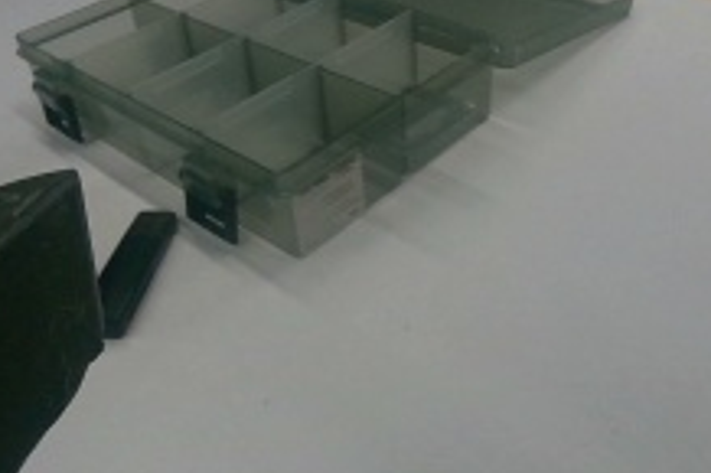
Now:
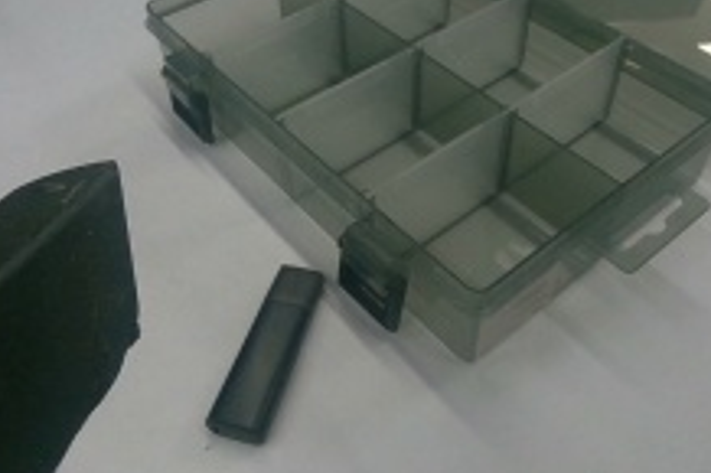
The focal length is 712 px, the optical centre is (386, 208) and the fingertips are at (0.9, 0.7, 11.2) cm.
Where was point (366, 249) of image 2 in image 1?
[201, 174]
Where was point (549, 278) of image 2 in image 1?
[352, 179]
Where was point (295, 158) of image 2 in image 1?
[137, 117]
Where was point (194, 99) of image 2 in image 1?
[60, 102]
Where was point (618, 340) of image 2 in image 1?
[422, 228]
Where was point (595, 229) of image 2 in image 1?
[382, 136]
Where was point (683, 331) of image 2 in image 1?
[473, 213]
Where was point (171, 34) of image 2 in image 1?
[38, 53]
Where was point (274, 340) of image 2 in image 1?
[131, 261]
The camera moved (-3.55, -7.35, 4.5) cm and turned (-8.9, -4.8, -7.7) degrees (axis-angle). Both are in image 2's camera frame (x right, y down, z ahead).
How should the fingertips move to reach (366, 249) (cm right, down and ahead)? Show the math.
Same point in image 1: (201, 174)
Lens distortion: small
Without the rotation = (201, 174) rotated by (8.9, 4.8, 7.7) degrees = (274, 42)
Parallax in y = 42 - 249 = -207 px
Pixels from centre = 42 - 208 = -166 px
Depth = (focal length · move down - pixels from centre · move ahead) / parallax = (712 · (-7.35) - (-166) · 4.5) / (-207) = (-5233.2 - (-747)) / (-207) = -4486.2 / (-207) = 21.7 cm
Right of the camera = (x - centre x) · depth / focal length = (366 - 386) · 21.7 / 712 = -0.6 cm
Down from the camera = (y - centre y) · depth / focal length = (249 - 208) · 21.7 / 712 = 1.2 cm
From the fingertips = (right, down, depth) - fingertips = (-0.6, 1.2, 21.7) - (0.9, 0.7, 11.2) = (-1.5, 0.5, 10.5) cm
Would closing now pinch that exact spot? no
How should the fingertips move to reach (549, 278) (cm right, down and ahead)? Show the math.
Same point in image 1: (352, 179)
Lens distortion: small
Without the rotation = (352, 179) rotated by (8.9, 4.8, 7.7) degrees = (423, 67)
Parallax in y = 67 - 278 = -211 px
Pixels from centre = 67 - 208 = -141 px
Depth = (focal length · move down - pixels from centre · move ahead) / parallax = (712 · (-7.35) - (-141) · 4.5) / (-211) = (-5233.2 - (-634.5)) / (-211) = -4598.7 / (-211) = 21.8 cm
Right of the camera = (x - centre x) · depth / focal length = (549 - 386) · 21.8 / 712 = 5.0 cm
Down from the camera = (y - centre y) · depth / focal length = (278 - 208) · 21.8 / 712 = 2.1 cm
From the fingertips = (right, down, depth) - fingertips = (5.0, 2.1, 21.8) - (0.9, 0.7, 11.2) = (4.1, 1.4, 10.6) cm
Would closing now pinch that exact spot? no
